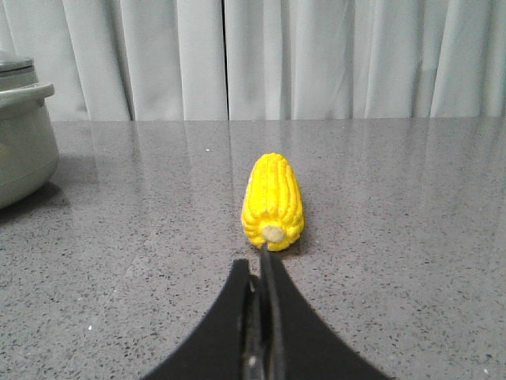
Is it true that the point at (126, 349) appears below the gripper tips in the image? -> Yes.
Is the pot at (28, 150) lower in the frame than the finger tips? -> No.
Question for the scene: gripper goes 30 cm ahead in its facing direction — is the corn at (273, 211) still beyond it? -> no
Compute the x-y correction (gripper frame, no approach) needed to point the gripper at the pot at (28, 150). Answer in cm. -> To center the pot at (28, 150) on the tool axis, the gripper moves 22.7 cm to the left and 3.8 cm down.
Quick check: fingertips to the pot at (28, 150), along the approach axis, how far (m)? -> 0.280 m or so.
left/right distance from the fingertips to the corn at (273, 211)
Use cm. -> Roughly 1.3 cm to the right for the corn at (273, 211).
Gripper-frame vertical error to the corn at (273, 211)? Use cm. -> In the tool frame, the vertical correction needed to align with the corn at (273, 211) is 5.5 cm down.
